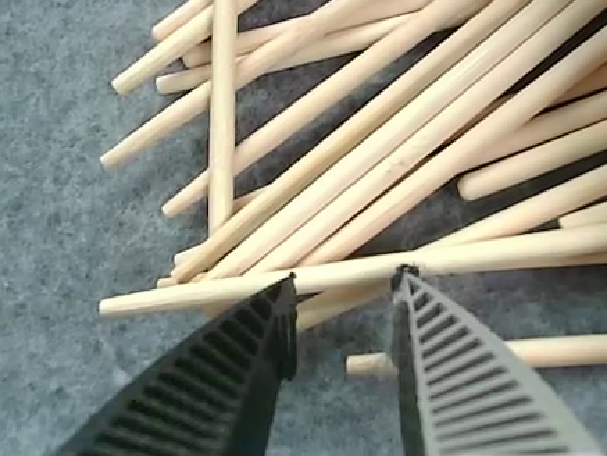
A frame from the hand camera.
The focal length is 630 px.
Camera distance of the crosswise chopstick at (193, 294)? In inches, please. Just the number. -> 5.4
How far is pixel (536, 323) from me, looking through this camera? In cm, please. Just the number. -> 13.4
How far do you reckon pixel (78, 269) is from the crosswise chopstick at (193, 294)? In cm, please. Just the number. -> 3.8
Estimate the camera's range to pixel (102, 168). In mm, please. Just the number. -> 158
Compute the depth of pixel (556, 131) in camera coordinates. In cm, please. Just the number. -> 13.1
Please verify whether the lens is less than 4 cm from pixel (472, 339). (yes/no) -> no
